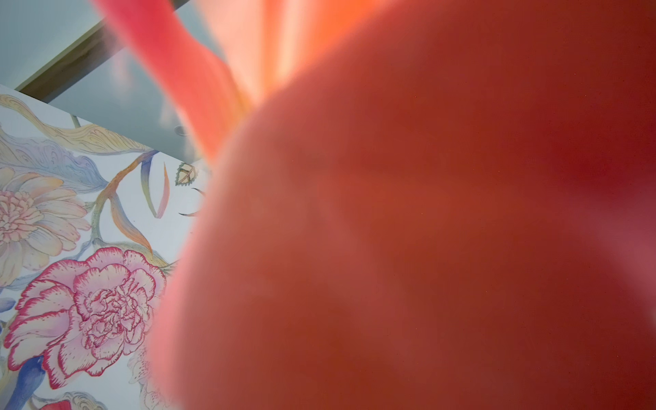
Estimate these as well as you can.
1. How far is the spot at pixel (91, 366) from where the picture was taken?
0.276 m.
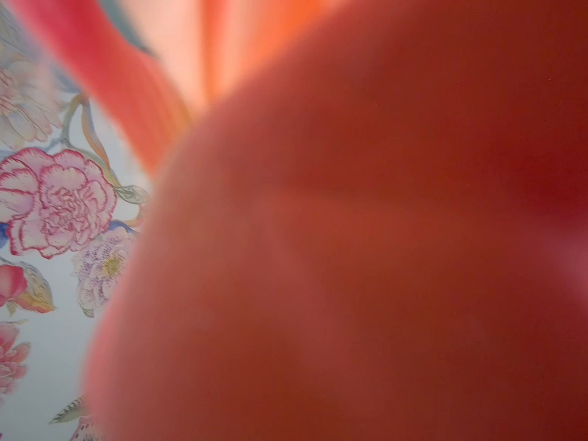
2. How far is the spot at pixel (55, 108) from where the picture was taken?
0.324 m.
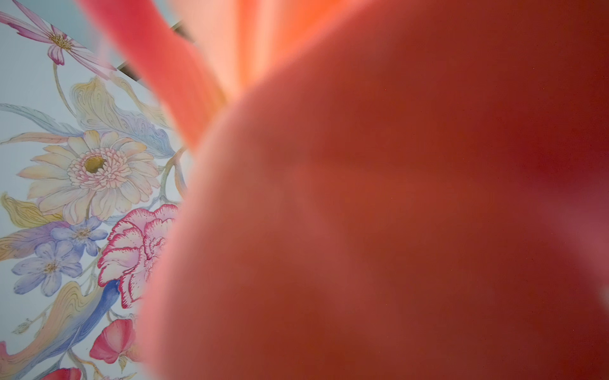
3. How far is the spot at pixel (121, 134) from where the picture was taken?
0.327 m.
